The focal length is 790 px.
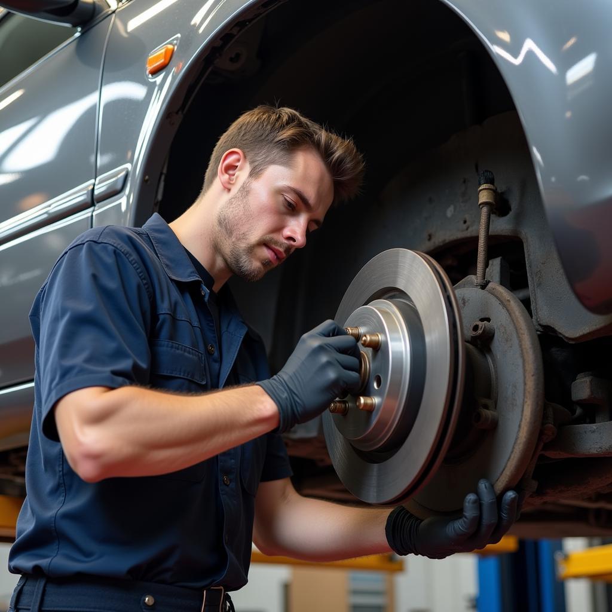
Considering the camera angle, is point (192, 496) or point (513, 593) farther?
point (513, 593)

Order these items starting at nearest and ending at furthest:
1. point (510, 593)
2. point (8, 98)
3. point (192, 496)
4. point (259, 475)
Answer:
point (192, 496) < point (259, 475) < point (8, 98) < point (510, 593)

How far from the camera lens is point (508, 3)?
0.77 meters

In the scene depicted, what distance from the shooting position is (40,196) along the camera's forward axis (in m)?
1.25

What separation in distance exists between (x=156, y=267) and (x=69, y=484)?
0.28 meters

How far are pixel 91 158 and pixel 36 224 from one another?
0.15 meters

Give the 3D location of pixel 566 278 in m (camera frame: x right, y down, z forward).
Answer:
(0.24, -0.03, 0.73)

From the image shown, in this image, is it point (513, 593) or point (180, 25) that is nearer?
point (180, 25)

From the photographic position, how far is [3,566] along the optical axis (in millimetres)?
4766

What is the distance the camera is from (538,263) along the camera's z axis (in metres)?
0.95

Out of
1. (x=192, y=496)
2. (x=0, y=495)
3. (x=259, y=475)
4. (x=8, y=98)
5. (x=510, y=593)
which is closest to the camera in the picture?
(x=192, y=496)

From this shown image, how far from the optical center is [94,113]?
1204 millimetres

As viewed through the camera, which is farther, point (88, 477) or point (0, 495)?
point (0, 495)

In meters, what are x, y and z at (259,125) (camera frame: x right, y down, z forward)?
(-0.07, -0.26, 1.12)

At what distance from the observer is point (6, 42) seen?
167 cm

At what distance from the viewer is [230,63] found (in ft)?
3.74

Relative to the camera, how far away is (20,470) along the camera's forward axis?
177 cm

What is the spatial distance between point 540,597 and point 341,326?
267 cm

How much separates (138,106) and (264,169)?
0.68 feet

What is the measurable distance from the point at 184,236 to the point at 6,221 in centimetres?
36

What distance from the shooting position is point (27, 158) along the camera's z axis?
1.28 metres

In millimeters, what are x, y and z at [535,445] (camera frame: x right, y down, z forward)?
(246, 150, 847)

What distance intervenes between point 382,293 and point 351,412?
15 centimetres
